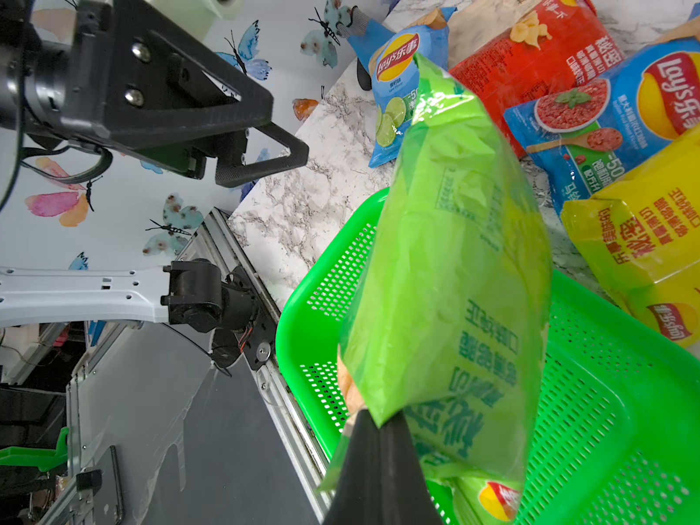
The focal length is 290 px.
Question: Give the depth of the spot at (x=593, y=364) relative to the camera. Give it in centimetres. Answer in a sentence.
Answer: The depth of the spot at (x=593, y=364) is 26.5 centimetres.

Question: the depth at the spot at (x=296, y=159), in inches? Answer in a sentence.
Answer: The spot at (x=296, y=159) sits 9.1 inches from the camera.

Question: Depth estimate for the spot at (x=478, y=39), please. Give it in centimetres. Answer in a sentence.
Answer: Measured from the camera, the spot at (x=478, y=39) is 47.6 centimetres away.

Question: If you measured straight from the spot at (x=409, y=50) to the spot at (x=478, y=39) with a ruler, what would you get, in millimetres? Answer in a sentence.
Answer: The direct distance between the spot at (x=409, y=50) and the spot at (x=478, y=39) works out to 145 millimetres.

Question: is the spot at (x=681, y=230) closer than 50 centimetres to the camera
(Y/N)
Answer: Y

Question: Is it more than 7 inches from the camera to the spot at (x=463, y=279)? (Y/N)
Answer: N

